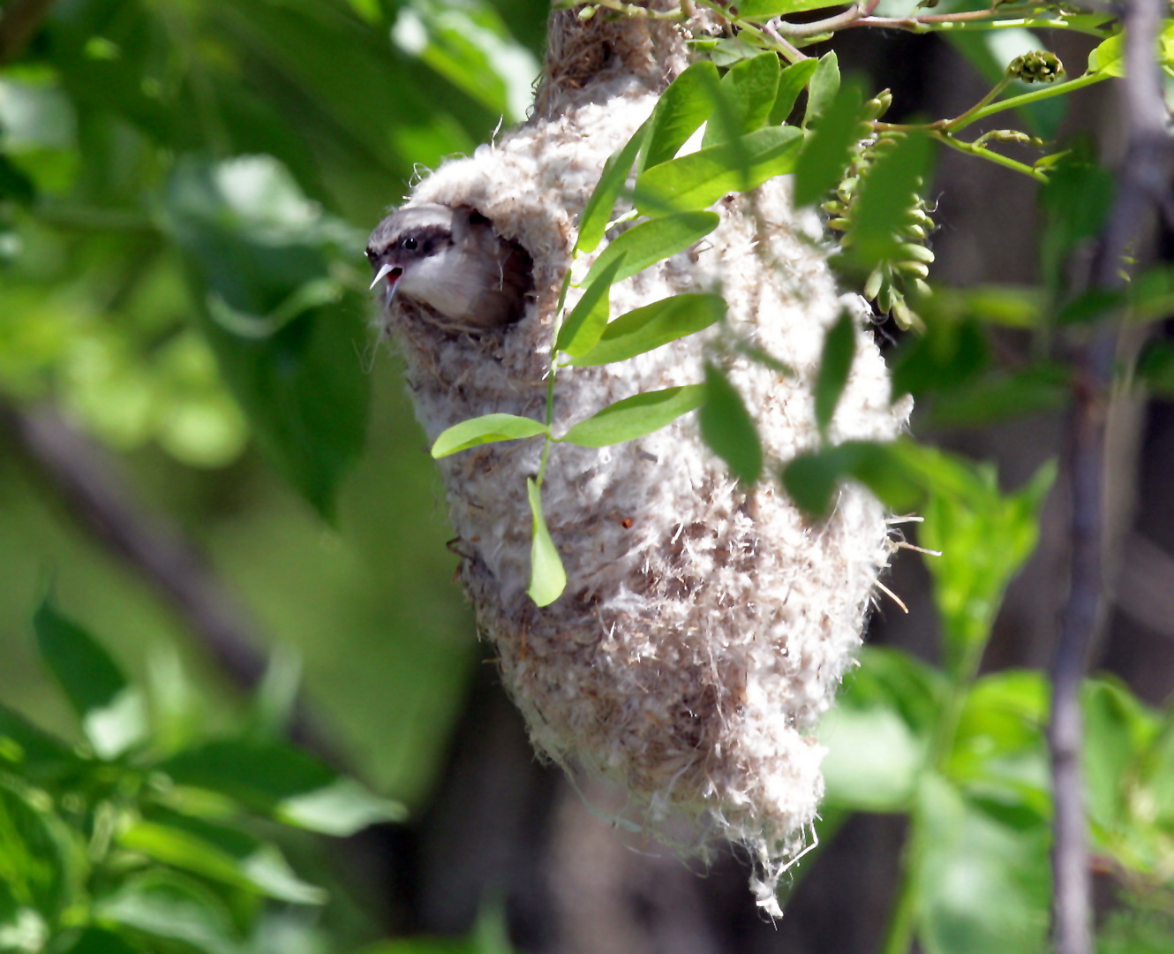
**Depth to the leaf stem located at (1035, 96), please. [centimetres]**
30.6 centimetres.

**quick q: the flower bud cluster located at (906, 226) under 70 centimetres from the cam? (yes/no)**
yes

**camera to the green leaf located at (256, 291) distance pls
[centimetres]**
48.2 centimetres, roughly.

